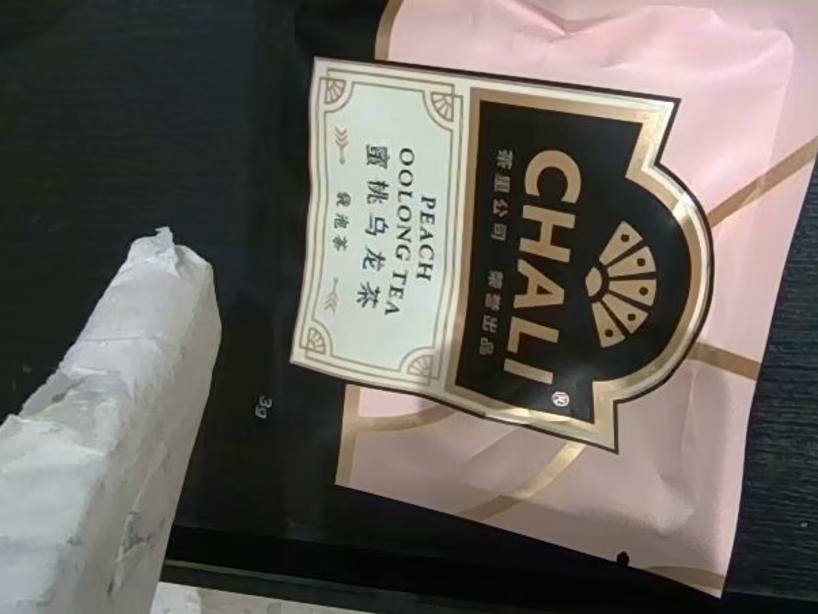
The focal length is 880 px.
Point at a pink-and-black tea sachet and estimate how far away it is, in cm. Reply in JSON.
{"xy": [550, 262], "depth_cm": 12.9}
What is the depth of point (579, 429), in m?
0.135
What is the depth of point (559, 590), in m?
0.146
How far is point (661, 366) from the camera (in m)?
0.129
